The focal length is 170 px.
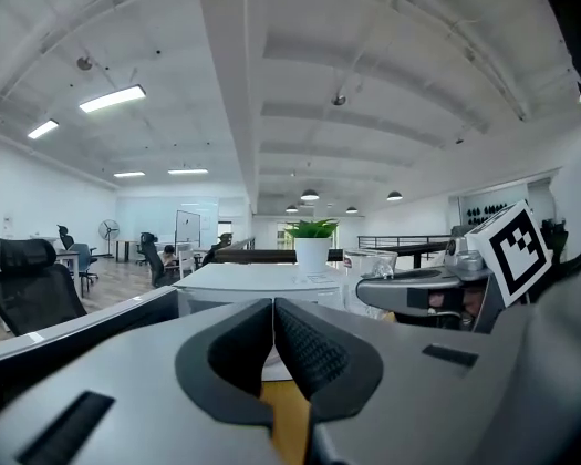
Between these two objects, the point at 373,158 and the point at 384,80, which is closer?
the point at 384,80

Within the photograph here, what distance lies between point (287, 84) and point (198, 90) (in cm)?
178.4

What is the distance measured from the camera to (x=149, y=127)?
3.029 meters

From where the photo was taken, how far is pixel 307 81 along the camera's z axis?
247.2 cm

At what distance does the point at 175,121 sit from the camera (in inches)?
121.56

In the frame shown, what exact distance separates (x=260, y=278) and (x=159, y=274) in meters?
2.589

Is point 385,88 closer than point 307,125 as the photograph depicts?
Yes

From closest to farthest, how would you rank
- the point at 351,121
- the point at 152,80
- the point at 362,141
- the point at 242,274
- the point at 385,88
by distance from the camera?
the point at 242,274 → the point at 152,80 → the point at 385,88 → the point at 351,121 → the point at 362,141

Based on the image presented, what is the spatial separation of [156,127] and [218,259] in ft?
15.665

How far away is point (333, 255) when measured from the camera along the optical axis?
1207 millimetres

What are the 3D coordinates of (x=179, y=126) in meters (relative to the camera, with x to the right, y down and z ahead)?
(-2.893, -2.783, 3.342)

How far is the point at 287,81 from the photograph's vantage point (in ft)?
8.056

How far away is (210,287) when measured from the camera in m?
0.332

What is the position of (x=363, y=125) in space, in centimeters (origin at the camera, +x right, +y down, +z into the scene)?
(194.3, -269.5, 367.9)

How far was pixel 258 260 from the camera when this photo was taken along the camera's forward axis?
3.391ft

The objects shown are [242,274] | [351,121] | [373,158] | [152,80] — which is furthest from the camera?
[373,158]

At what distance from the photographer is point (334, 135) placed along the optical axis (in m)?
4.308

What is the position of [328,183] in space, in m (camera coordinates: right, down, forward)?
(1.588, -2.028, 6.732)

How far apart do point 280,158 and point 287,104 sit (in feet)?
7.414

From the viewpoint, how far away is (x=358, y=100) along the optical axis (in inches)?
115.70

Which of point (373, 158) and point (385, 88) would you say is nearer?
point (385, 88)

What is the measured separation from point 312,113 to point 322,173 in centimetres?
273.5

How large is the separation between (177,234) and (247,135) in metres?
4.174
